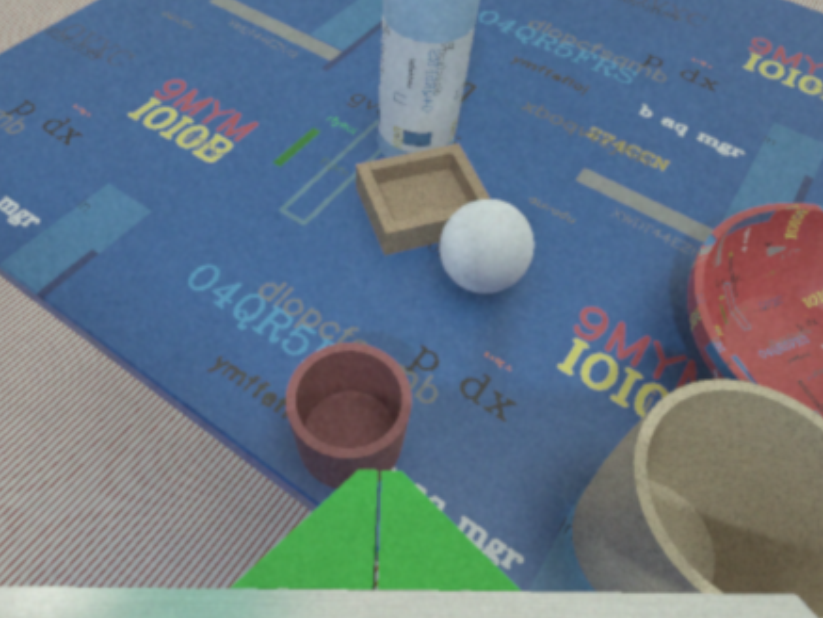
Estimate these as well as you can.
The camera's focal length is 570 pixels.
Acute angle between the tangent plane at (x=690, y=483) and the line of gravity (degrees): 8
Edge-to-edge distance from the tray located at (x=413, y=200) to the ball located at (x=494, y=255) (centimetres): 0.5
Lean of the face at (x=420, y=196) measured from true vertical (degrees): 90
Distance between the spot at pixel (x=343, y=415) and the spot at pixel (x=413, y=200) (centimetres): 16.7
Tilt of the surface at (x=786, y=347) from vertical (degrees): 90
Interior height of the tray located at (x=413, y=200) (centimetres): 1.4
